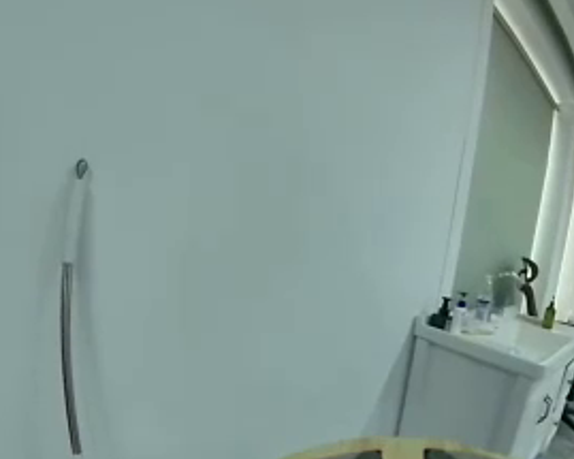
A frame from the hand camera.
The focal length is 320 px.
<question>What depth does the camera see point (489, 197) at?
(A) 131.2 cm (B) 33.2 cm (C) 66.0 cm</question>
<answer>(A) 131.2 cm</answer>
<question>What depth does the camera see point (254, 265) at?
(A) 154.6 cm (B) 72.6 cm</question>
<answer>(B) 72.6 cm</answer>
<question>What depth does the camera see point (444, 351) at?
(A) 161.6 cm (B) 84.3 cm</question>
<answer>(B) 84.3 cm</answer>
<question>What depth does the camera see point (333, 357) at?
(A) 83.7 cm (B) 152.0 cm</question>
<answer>(A) 83.7 cm</answer>
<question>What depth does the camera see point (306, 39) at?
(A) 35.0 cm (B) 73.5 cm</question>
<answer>(B) 73.5 cm</answer>
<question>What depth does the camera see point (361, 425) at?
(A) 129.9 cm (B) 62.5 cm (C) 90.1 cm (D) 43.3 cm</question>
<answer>(C) 90.1 cm</answer>
